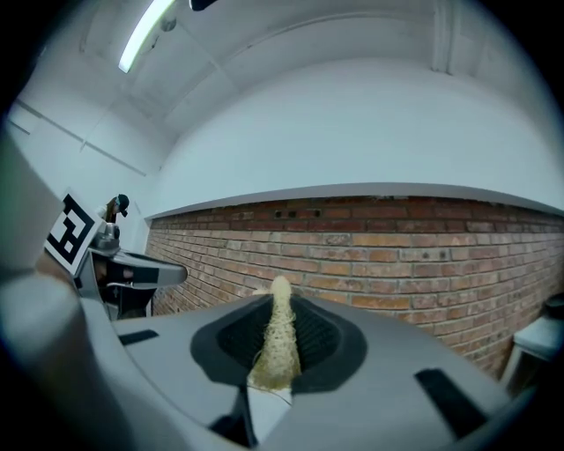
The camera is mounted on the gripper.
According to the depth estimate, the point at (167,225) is 47 inches from the camera.
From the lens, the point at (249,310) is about 3 inches away.
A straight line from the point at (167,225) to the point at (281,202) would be 55 inches long.
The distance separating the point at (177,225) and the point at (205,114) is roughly 69 inches.
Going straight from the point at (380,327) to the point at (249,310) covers 3 inches.
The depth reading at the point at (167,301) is 35 inches.
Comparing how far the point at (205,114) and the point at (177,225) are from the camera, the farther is the point at (205,114).
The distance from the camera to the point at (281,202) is 26 inches.
